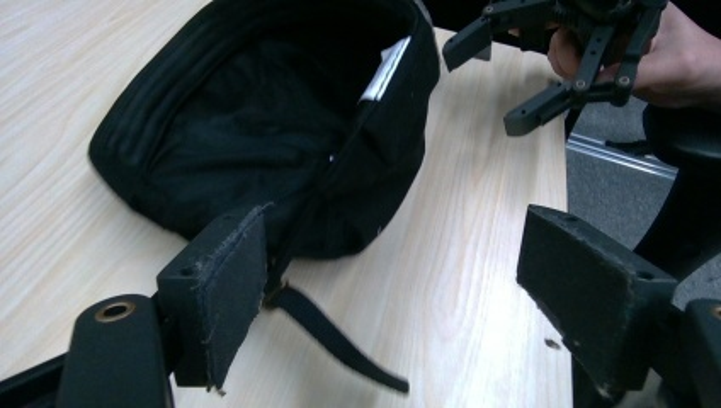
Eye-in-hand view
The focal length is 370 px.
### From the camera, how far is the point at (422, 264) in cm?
22.7

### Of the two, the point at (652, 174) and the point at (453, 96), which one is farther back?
point at (652, 174)

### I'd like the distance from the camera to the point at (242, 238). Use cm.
8.2

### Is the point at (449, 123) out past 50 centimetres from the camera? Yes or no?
No.

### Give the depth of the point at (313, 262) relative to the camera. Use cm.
22.1

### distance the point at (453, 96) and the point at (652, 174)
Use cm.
118.5

